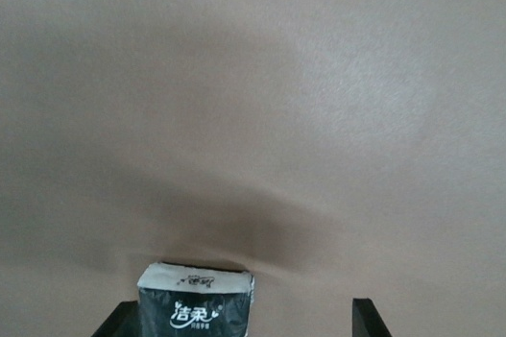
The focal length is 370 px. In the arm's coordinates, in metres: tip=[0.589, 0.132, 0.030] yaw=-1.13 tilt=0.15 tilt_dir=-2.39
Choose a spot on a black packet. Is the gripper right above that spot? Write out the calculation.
Black packet: pixel (193, 307)
Spot straight below the gripper: (246, 291)
Gap right in the image ≈ -0.025 m
Gap up in the image ≈ -0.003 m
Image right, in the arm's axes = (cos(yaw), sin(yaw)) = (cos(-1.13), sin(-1.13)) = (0.427, -0.904)
Image up, in the arm's axes = (-sin(yaw), cos(yaw)) = (0.904, 0.427)
Move = gap right × image right + gap up × image up = -0.025 × (0.427, -0.904) + (-0.003) × (0.904, 0.427) = (-0.013, 0.021) m
New position = tip + move = (0.589, 0.132) + (-0.013, 0.021) = (0.576, 0.153) m
Distance to move = √((-0.013)² + 0.021²) = 0.025 m
Lined up (within 0.02 m)? 0.025 ≥ 0.02, so no
